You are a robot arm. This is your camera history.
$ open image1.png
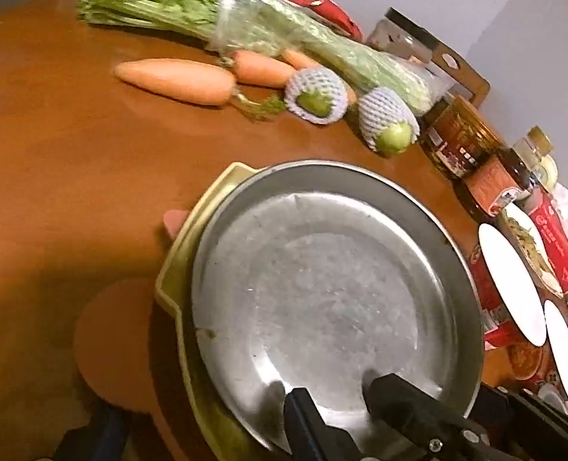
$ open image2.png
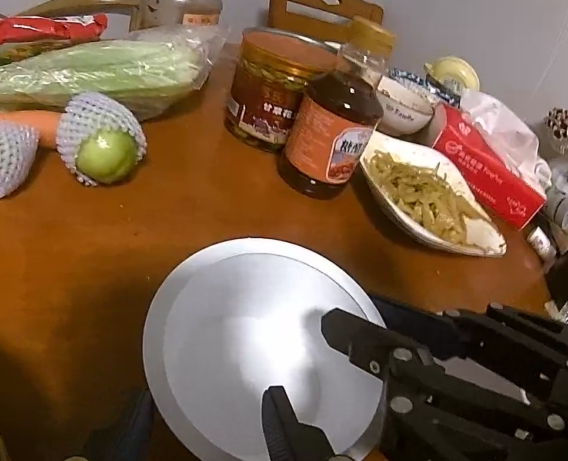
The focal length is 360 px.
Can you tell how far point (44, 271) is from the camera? The camera sees point (44, 271) at a depth of 17.6 centimeters.
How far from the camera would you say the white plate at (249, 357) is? Along the camera's viewing axis, the white plate at (249, 357) is 15.5 centimeters out.
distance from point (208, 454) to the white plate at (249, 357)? Point (208, 454) and the white plate at (249, 357) sit about 5.8 centimeters from each other.
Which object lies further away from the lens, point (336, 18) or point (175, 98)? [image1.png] Of the two, point (336, 18) and point (175, 98), the farther is point (336, 18).
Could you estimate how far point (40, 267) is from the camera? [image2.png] The z-distance from the camera to point (40, 267) is 17.7 centimeters.
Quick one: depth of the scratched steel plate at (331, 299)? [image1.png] The camera is separated from the scratched steel plate at (331, 299) by 15.1 centimeters.
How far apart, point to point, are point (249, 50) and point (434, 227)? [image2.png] The distance from point (249, 50) to point (434, 227) is 22.4 centimeters.
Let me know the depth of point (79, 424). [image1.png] Measured from the camera, point (79, 424) is 10.0 centimeters away.
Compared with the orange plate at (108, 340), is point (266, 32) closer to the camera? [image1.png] No.
